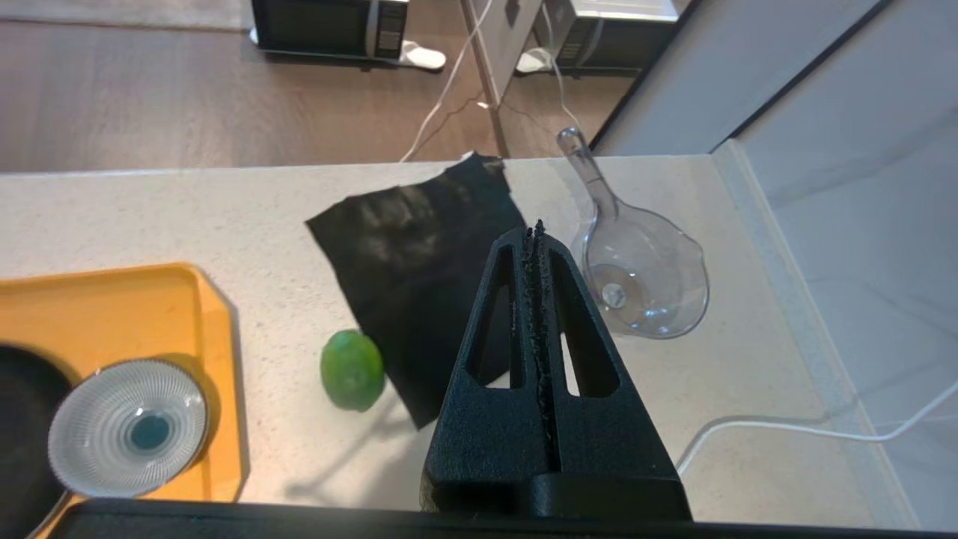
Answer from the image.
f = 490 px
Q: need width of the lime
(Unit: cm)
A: Approximately 6.1 cm.
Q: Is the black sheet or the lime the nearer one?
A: The lime.
